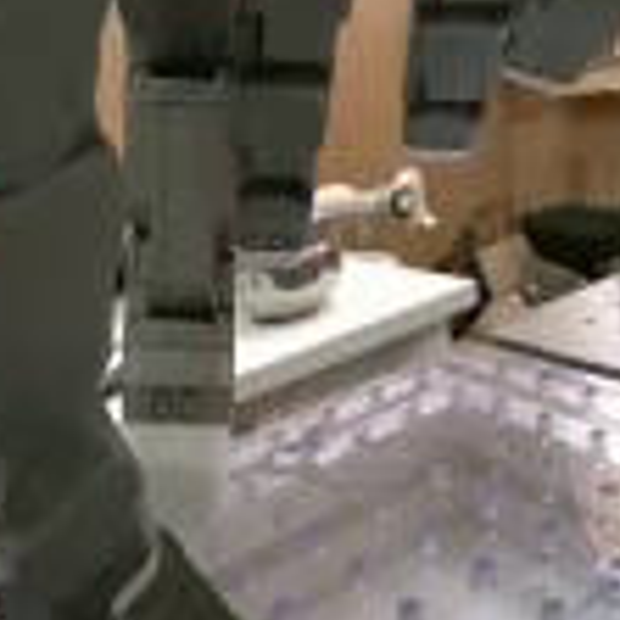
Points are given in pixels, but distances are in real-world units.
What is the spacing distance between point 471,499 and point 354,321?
1.511 feet

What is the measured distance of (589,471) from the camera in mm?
246

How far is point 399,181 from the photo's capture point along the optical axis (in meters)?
2.821

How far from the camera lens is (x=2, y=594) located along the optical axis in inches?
8.74

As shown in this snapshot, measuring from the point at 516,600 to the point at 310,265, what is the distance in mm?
558

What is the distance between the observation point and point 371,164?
312.7 cm

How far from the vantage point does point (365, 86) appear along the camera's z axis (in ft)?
10.134

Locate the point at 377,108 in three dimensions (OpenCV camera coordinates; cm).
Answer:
(26.6, -60.4, 312.2)

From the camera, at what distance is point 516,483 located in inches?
9.76

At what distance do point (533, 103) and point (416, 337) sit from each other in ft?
8.913

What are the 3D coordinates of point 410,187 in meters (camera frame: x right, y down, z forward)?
(0.362, -0.333, 2.816)

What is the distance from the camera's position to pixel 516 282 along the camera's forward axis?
264.7 cm

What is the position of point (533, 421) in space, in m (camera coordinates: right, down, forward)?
(0.083, 0.032, 0.286)

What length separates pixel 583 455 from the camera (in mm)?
257

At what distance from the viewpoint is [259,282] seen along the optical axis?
0.737 meters

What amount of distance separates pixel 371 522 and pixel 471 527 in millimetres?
32

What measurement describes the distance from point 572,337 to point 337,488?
0.483 feet
